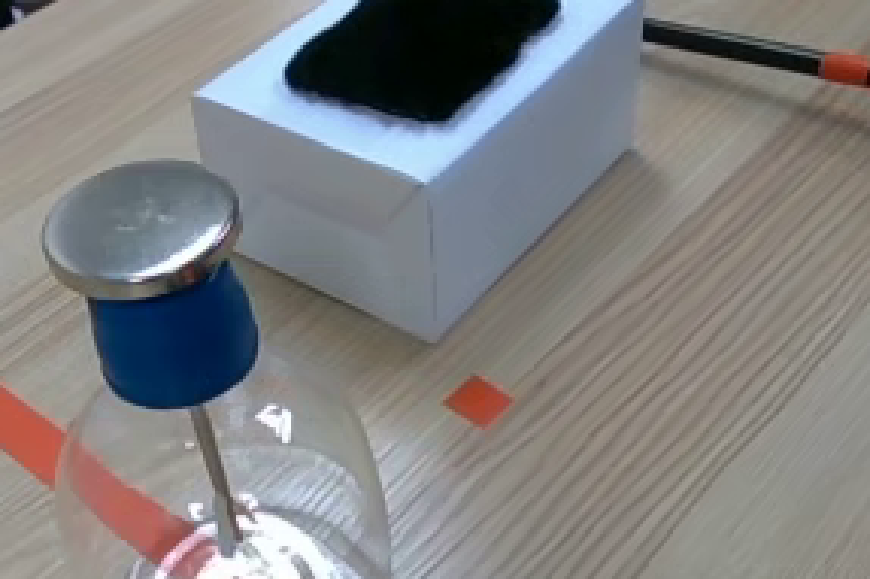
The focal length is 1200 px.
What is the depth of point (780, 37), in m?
0.585
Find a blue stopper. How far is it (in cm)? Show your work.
Position in the image: (180, 350)
Opposite edges: (101, 364), (253, 323)
Apparent size = √((253 - 101)² + (364 - 323)²) = 157 px
Real size ≈ 3.8 cm
Distance = focal length × real size / apparent size = 1200 × 3.8 / 157 = 29.0 cm
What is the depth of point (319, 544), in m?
0.314
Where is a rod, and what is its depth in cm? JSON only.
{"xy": [859, 71], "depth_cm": 51.0}
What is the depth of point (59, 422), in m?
0.448
